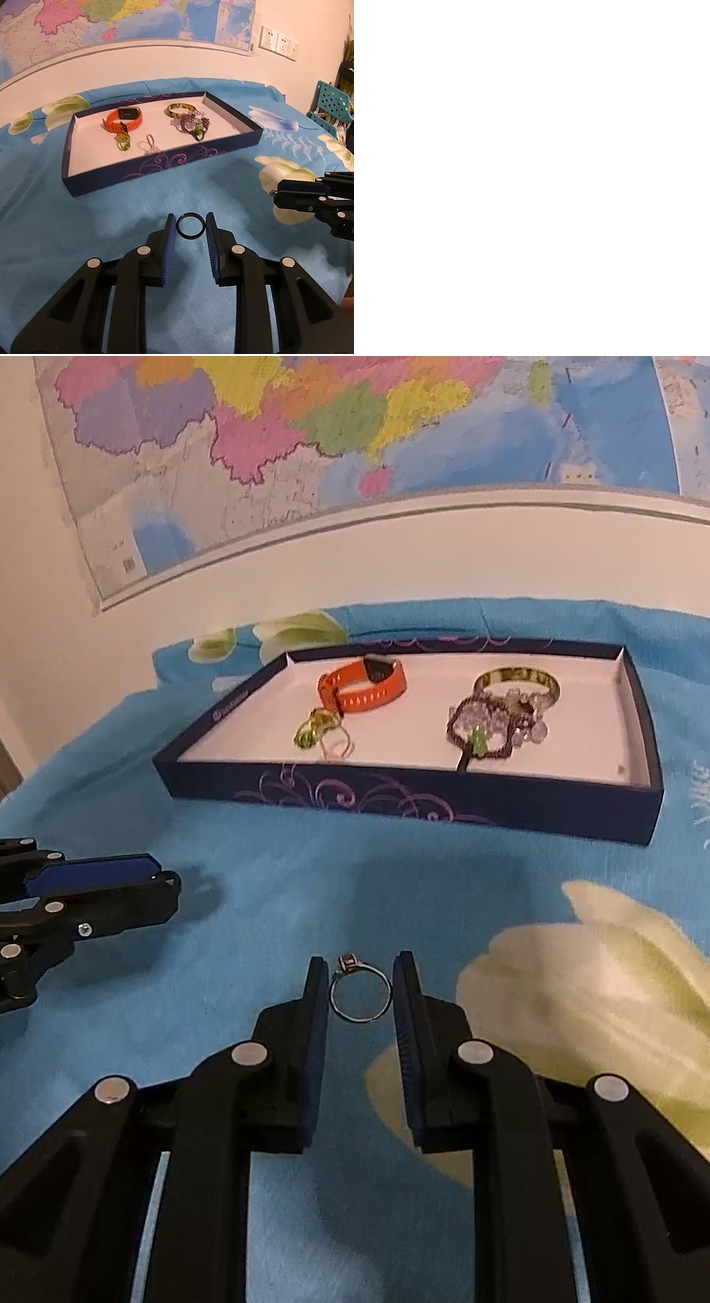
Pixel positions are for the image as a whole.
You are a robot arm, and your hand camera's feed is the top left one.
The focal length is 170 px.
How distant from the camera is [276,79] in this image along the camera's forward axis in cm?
50.0

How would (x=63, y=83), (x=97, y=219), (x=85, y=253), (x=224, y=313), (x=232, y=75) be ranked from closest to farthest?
1. (x=224, y=313)
2. (x=85, y=253)
3. (x=97, y=219)
4. (x=63, y=83)
5. (x=232, y=75)

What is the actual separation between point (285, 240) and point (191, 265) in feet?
0.349

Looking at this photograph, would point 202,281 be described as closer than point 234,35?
Yes

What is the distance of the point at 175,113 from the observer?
30.3 cm

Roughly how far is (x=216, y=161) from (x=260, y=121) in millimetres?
194

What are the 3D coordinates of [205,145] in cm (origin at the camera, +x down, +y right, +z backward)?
(-4.1, 3.6, -21.2)

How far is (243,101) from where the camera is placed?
41.6 cm

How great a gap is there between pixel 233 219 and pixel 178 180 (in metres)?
0.078

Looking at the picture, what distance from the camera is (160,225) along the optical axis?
0.521 feet

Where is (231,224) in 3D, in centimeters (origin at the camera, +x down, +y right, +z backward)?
(4.9, 5.6, -16.2)

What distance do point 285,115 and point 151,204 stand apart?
0.454 meters

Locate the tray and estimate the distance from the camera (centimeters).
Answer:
(161,166), 20.4 centimeters

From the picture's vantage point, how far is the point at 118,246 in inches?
5.51

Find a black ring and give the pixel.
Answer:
(190,226)

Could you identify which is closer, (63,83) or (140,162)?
(140,162)

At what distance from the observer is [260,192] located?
0.627 feet

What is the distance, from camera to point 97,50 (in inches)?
10.41

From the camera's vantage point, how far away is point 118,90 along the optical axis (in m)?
0.342
